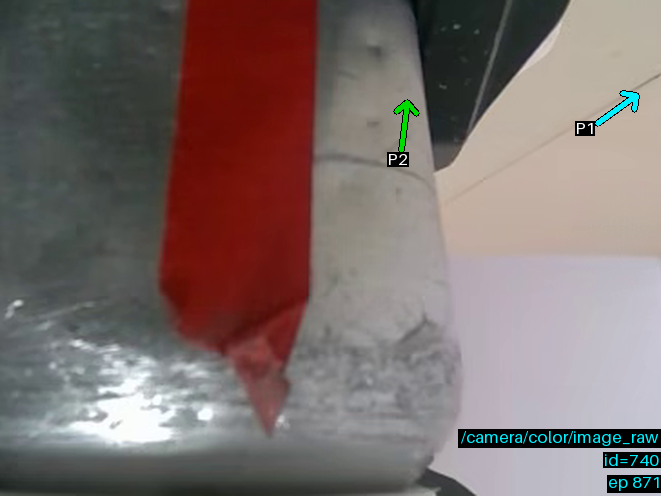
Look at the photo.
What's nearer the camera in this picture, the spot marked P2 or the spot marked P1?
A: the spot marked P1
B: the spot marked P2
B: the spot marked P2

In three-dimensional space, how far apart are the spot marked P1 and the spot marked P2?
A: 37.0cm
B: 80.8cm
A: 37.0cm

